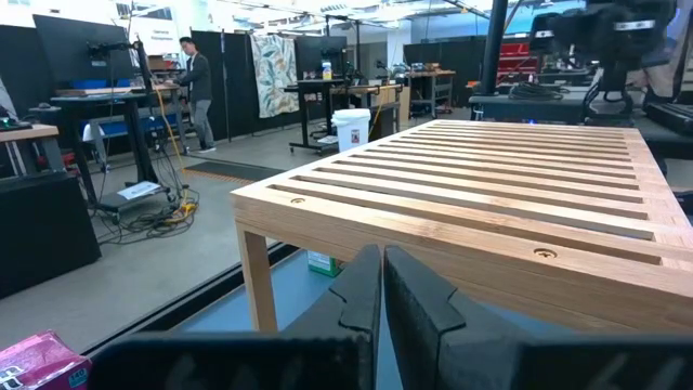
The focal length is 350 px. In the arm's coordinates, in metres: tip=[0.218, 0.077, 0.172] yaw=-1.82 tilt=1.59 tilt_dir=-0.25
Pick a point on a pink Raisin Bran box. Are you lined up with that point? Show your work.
Pink Raisin Bran box: pixel (41, 366)
Where the gripper would land if lowered straight down: (381, 322)
Gap right in the picture ~ -0.154 m
Gap up in the picture ~ 0.029 m (measured in the arm's xy plane; from this camera angle, the point appears below the landing spot)
Picture right, in the arm's axes = (cos(yaw), sin(yaw)) = (cos(-1.82), sin(-1.82)) = (-0.247, -0.969)
Picture up, in the arm's axes = (-sin(yaw), cos(yaw)) = (0.969, -0.247)
Move = gap right * picture right + gap up * picture up = -0.154 * (-0.247, -0.969) + 0.029 * (0.969, -0.247) = (0.066, 0.142) m
Goal = tip + move = (0.218, 0.077) + (0.066, 0.142) = (0.284, 0.219) m
Distance to move = sqrt(0.066**2 + 0.142**2) = 0.157 m
Lined up (within 0.02 m)? 0.157 >= 0.02, so no
